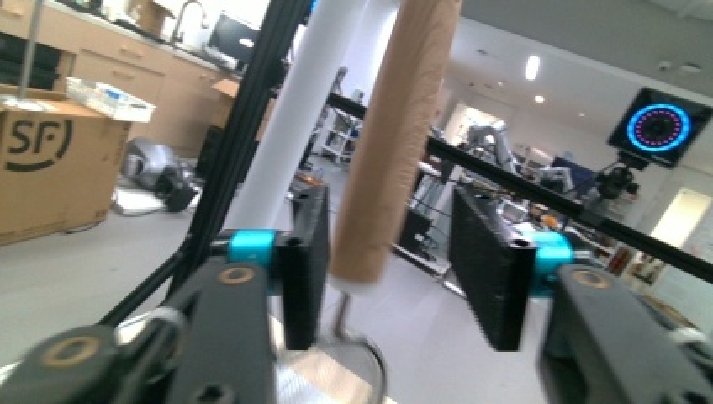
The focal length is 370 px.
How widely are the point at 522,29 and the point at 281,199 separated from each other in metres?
5.61

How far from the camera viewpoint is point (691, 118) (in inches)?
26.29

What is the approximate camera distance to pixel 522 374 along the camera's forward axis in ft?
6.95

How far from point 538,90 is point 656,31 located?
1337mm

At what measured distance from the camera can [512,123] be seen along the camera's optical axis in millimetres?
5058

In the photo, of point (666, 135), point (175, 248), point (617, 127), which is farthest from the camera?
point (175, 248)

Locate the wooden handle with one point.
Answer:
[390, 143]

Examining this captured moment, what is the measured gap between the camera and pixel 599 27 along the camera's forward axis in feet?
14.63

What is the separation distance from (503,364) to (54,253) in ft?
7.54

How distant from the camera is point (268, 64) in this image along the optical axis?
993 mm

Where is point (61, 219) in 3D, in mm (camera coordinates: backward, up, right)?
(-1509, -74, -1232)

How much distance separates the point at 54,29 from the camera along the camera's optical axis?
74.93 inches

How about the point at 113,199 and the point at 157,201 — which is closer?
the point at 113,199

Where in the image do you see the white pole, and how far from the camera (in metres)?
[311,101], 0.150 metres

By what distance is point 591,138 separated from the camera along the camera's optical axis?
4.78 metres

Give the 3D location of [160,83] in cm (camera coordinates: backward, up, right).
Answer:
(-253.3, 82.7, -137.0)

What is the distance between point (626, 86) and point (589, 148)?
860mm

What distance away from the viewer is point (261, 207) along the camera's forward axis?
0.527 ft

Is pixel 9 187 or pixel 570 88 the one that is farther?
pixel 570 88
